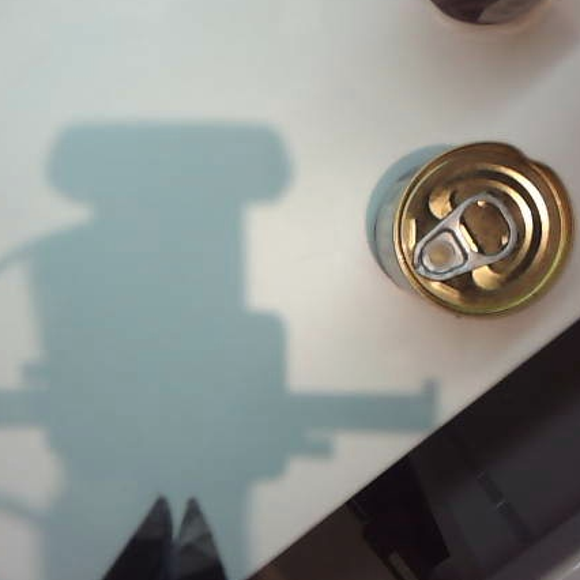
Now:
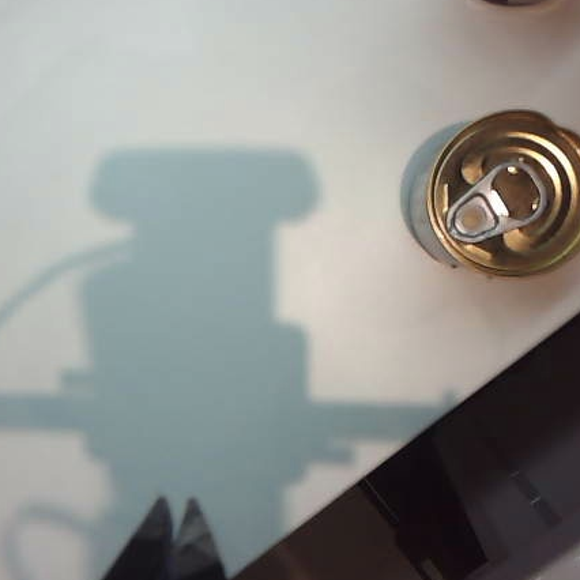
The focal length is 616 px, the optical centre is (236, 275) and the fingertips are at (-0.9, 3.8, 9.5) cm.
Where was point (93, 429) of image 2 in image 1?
[54, 423]
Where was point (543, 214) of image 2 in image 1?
[513, 250]
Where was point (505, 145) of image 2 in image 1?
[474, 178]
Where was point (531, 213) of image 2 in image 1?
[501, 248]
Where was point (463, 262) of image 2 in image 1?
[430, 300]
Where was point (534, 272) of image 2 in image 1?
[503, 312]
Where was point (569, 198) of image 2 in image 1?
[540, 233]
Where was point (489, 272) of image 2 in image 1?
[457, 311]
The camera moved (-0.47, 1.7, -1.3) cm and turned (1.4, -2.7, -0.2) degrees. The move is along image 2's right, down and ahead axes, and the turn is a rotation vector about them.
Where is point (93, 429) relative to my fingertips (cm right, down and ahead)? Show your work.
In image 1: (54, 423)
Lens distortion: small
Corrected for the turn = (54, 423) rotated by (-1.4, 2.7, 0.2) degrees = (84, 436)
Shift in x = 84 − 93 = -9 px, too small to triangulate
Depth by eye ≈ 25.6 cm
Right of the camera = (x − centre x) × depth ÷ focal length = (93 − 236) × 25.6 ÷ 616 = -5.9 cm
Down from the camera = (y − centre y) × depth ÷ focal length = (429 − 275) × 25.6 ÷ 616 = 6.4 cm
Offset = (right, down, depth) − fingertips = (-5.9, 6.4, 25.6) − (-0.9, 3.8, 9.5) = (-5.0, 2.6, 16.1) cm
Between the fingers? no
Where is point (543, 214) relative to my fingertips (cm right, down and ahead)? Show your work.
In image 1: (513, 250)
Lens distortion: small
Corrected for the turn = (513, 250) rotated by (-1.4, 2.7, 0.2) degrees = (549, 266)
Shift in y = 266 − 214 = 52 px
Pixels from centre = 266 − 275 = -9 px
Depth = (focal length × move down − pixels from centre × move ahead) ÷ shift = (616 × 1.7 − (-9) × (-1.3)) ÷ 52 = (1047.2 − 11.7) ÷ 52 = 1035.5 ÷ 52 = 19.9 cm
Right of the camera = (x − centre x) × depth ÷ focal length = (543 − 236) × 19.9 ÷ 616 = 9.9 cm
Down from the camera = (y − centre y) × depth ÷ focal length = (214 − 275) × 19.9 ÷ 616 = -2.0 cm
Offset = (right, down, depth) − fingertips = (9.9, -2.0, 19.9) − (-0.9, 3.8, 9.5) = (10.8, -5.8, 10.4) cm
Between the fingers? no
